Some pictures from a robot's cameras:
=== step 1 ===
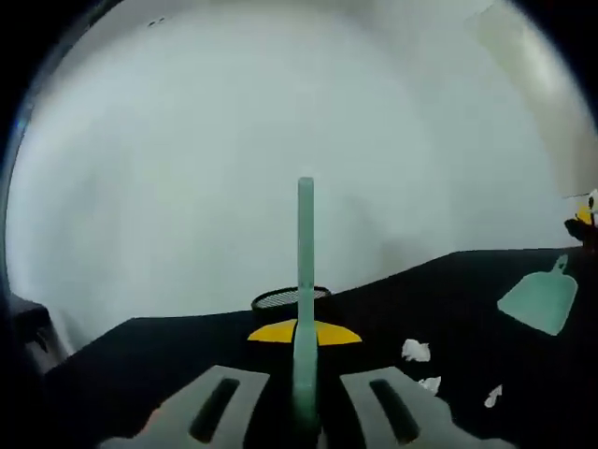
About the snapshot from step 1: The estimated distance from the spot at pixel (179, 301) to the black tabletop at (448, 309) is 58 cm.
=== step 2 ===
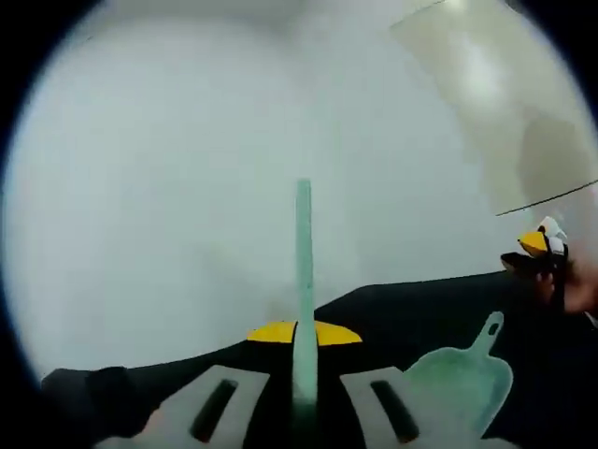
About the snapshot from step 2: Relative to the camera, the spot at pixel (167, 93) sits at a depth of 41 cm.
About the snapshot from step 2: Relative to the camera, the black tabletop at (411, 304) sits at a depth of 41 cm.
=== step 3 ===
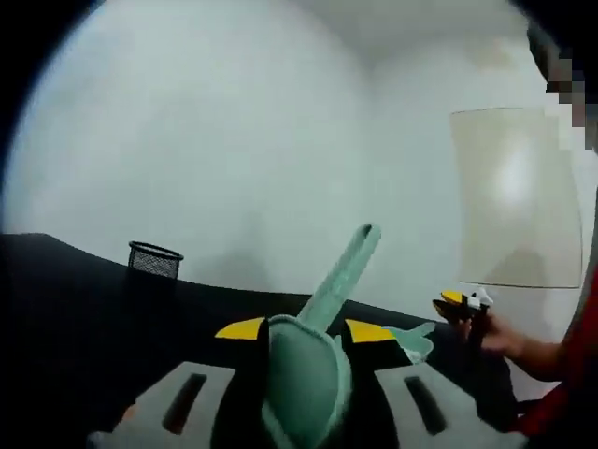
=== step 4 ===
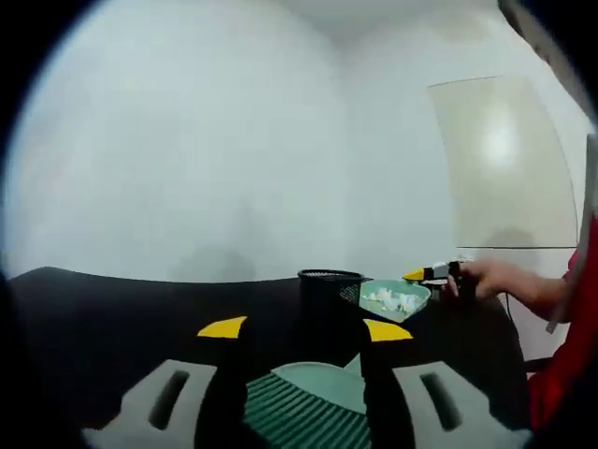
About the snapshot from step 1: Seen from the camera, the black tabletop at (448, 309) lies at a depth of 25 cm.
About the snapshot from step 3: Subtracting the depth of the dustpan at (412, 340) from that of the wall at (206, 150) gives 21 cm.
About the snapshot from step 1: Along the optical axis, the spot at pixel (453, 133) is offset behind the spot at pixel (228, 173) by 12 cm.
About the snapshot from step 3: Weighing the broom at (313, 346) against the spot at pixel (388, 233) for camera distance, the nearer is the broom at (313, 346).
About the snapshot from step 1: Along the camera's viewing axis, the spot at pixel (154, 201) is 39 cm out.
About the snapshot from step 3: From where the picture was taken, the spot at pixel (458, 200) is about 58 cm away.
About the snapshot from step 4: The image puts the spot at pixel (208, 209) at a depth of 52 cm.
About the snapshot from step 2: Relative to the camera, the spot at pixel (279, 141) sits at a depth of 64 cm.
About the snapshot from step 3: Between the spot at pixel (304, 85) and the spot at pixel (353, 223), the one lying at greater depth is the spot at pixel (353, 223).
